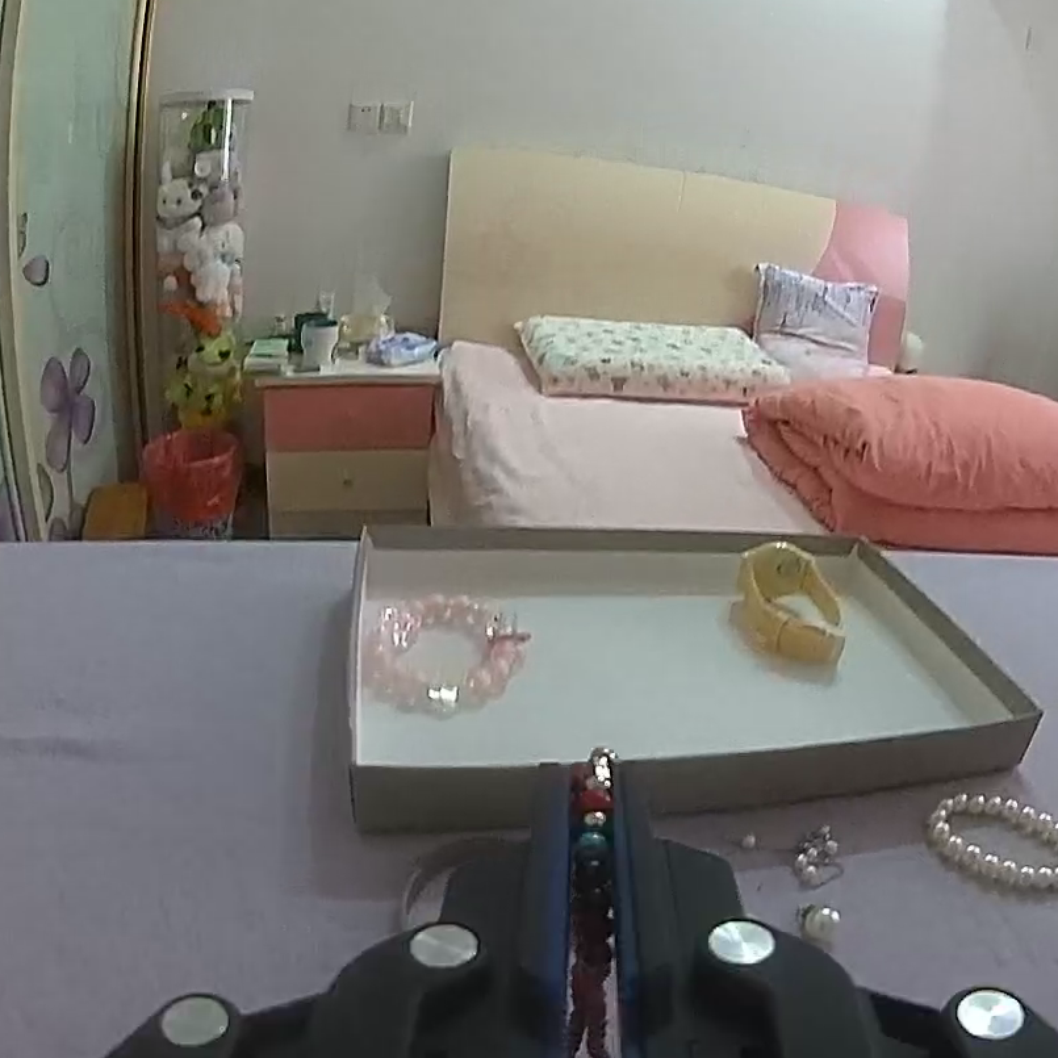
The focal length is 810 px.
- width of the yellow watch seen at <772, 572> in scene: 61 millimeters.
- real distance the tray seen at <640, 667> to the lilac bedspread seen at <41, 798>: 300 millimeters.
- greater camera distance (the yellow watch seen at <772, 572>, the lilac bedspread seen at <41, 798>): The yellow watch.
